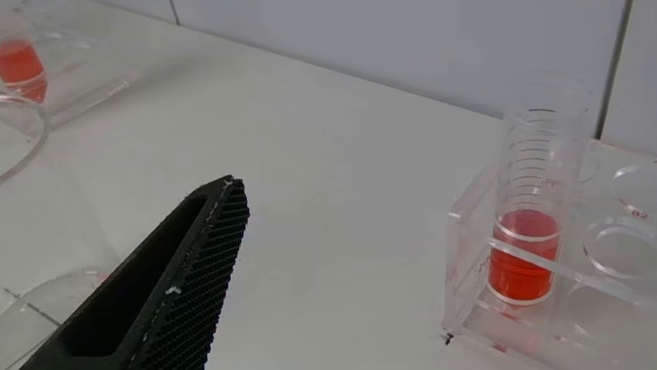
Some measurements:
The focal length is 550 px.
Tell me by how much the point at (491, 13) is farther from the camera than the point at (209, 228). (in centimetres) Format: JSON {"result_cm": 23.0}
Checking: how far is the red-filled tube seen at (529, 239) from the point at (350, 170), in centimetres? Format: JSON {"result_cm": 16.2}
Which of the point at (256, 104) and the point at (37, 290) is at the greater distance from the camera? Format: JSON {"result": "point at (256, 104)"}
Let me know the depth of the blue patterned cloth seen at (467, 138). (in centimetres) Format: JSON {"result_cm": null}
